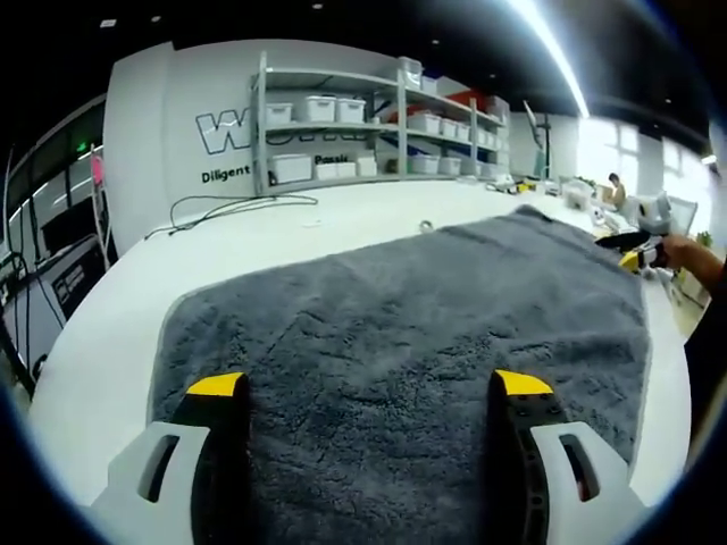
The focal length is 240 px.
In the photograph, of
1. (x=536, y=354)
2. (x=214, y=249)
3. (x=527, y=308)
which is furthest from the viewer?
(x=214, y=249)

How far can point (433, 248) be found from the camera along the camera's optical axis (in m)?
0.29

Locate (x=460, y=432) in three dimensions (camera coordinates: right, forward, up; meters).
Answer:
(0.041, 0.084, -0.071)

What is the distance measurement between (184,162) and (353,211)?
7.709 feet

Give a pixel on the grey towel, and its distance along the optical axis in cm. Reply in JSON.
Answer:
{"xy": [409, 341], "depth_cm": 14.6}

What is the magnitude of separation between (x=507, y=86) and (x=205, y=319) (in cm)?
533.5

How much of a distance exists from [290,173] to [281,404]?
7.742ft

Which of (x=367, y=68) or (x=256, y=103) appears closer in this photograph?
(x=256, y=103)

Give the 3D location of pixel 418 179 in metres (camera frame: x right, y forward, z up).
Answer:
(0.635, 2.876, 1.164)

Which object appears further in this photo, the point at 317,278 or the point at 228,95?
the point at 228,95

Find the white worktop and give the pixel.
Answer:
(114, 341)

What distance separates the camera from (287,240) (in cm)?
35.1

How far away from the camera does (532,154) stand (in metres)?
4.09

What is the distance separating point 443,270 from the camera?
235 millimetres

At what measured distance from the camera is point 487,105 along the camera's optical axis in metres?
3.66

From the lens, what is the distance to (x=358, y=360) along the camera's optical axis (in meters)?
0.13

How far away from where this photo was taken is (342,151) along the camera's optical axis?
2.69m

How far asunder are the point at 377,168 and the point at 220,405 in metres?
3.18

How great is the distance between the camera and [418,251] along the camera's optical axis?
0.28m
